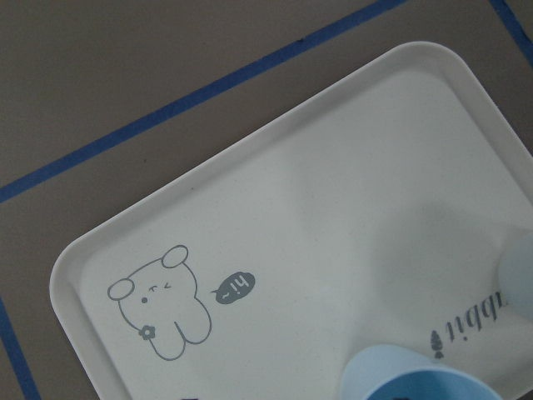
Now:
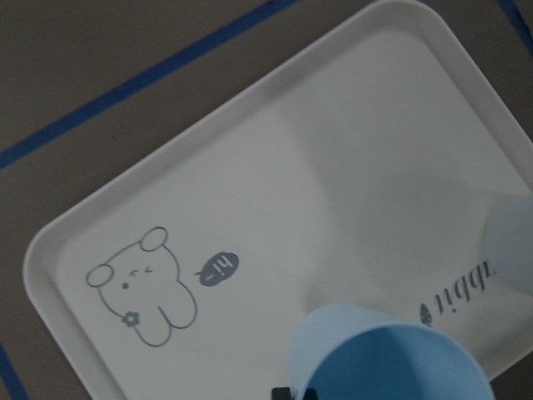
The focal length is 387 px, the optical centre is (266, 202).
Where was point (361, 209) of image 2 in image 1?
[375, 236]
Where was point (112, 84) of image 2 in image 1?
[143, 108]
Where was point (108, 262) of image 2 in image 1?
[130, 277]
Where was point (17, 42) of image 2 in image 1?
[57, 66]
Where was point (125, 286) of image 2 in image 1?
[144, 300]
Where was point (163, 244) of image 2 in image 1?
[183, 262]
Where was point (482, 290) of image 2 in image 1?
[494, 319]
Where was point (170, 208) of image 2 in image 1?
[191, 227]
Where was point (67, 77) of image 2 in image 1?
[101, 100]
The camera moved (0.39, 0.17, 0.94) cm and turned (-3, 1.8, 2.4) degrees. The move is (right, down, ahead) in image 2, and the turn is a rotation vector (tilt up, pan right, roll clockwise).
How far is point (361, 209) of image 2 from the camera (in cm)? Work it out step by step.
Same point in image 1: (375, 236)
Lens distortion: small
Without the rotation = (375, 236) rotated by (3, -1.8, -2.4) degrees = (363, 211)
Disparity in x = 363 - 361 = 2 px, too small to triangulate
Depth ≈ 24.5 cm
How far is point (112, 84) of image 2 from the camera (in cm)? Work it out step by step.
Same point in image 1: (143, 108)
Lens distortion: small
Without the rotation = (143, 108) rotated by (3, -1.8, -2.4) degrees = (123, 91)
Disparity in x = 123 - 112 = 11 px
Pixels from centre = 123 - 266 = -143 px
Depth = (focal length · move right - pixels from centre · move ahead) / disparity = (387 · 0.39 - (-143) · 0.94) / 11 = (150.93 - (-134.42)) / 11 = 285.35 / 11 = 25.9 cm
